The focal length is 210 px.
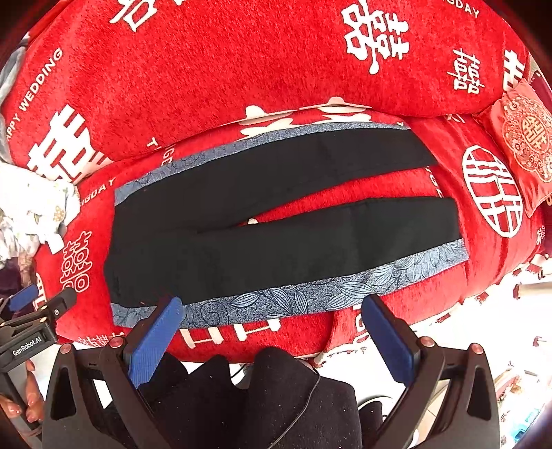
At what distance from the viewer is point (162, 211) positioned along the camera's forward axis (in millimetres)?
403

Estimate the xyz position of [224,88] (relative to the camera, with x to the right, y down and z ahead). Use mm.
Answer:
(-95, -300, 353)

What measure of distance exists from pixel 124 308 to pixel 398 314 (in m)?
0.549

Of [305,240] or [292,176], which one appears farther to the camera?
[292,176]

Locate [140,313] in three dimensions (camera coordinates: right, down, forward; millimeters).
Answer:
(-263, 158, 349)

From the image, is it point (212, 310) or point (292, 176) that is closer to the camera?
point (212, 310)

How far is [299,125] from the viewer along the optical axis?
437 mm

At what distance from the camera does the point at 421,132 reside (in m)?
0.422

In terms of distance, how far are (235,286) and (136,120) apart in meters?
0.438

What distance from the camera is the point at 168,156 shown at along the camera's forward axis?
1.549 ft

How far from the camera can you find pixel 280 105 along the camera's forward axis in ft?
1.368

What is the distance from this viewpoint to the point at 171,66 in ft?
0.935

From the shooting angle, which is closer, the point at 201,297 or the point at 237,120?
the point at 201,297

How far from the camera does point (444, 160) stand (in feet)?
1.248

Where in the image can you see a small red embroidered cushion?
(528, 145)

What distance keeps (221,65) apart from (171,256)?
1.227ft

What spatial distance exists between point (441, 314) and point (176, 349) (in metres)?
0.563

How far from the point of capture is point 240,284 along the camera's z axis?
0.325 m
